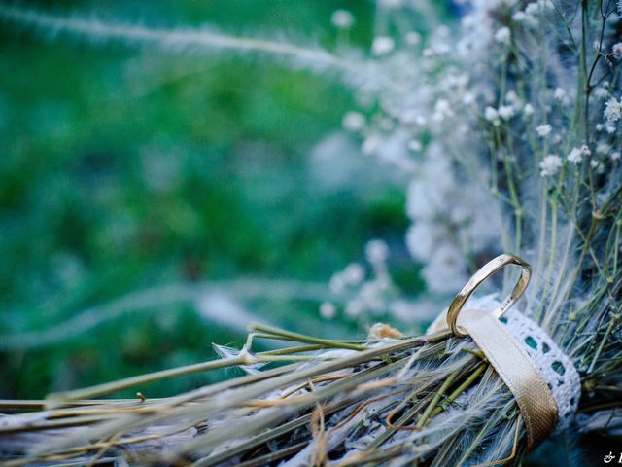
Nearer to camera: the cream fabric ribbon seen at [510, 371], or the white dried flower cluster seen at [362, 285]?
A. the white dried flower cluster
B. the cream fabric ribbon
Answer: B
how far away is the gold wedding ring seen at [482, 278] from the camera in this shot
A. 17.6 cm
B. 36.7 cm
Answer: A
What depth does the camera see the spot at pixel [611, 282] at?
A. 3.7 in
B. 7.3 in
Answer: B
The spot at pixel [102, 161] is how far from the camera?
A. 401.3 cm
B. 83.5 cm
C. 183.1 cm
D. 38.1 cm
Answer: D
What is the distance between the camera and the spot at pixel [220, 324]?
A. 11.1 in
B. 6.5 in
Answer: A
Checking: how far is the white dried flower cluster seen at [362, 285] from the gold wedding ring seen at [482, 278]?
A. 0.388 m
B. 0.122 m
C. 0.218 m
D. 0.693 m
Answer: B
